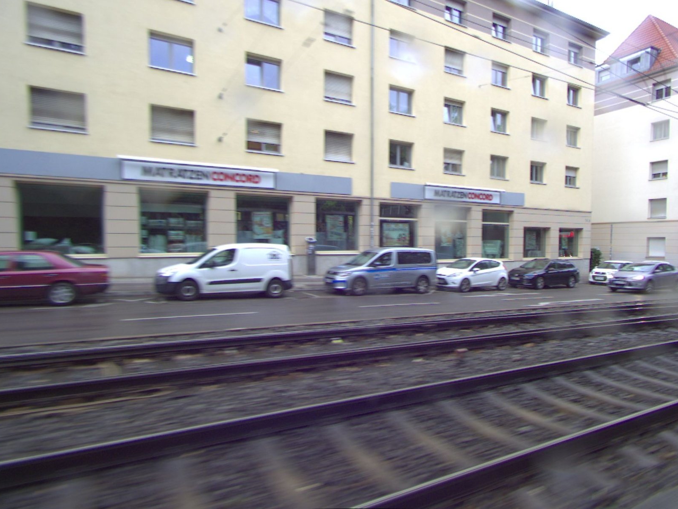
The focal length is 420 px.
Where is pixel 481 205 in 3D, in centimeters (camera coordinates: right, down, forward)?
(899, -294, 2575)

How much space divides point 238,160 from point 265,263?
254 inches

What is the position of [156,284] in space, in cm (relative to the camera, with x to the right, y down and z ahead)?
(-542, 88, 1280)

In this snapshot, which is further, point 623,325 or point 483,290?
point 483,290

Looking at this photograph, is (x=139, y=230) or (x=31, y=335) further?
(x=139, y=230)

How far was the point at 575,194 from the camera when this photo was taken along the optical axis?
97.0 feet

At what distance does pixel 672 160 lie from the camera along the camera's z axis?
3081 cm

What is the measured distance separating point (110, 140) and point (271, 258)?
7.93 metres

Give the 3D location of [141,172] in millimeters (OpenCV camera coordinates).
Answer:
(-7653, -3061, 16776)

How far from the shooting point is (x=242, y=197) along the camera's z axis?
136 ft

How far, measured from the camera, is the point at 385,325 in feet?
25.5

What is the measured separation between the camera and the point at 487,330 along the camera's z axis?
7.01 metres

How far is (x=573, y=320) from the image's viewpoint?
8.03 m

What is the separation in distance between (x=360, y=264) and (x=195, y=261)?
5884 mm

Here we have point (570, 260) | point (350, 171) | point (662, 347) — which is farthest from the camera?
point (570, 260)

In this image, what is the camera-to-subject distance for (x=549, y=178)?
28.2 metres

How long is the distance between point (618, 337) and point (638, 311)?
509cm

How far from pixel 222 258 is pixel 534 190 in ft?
73.1

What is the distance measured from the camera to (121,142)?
54.1 feet

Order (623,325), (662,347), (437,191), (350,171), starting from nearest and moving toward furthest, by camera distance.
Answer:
(662,347) < (623,325) < (350,171) < (437,191)

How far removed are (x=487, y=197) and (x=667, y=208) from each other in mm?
17390

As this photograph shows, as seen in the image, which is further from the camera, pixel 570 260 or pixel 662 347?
pixel 570 260

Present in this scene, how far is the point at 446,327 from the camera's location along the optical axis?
795 centimetres
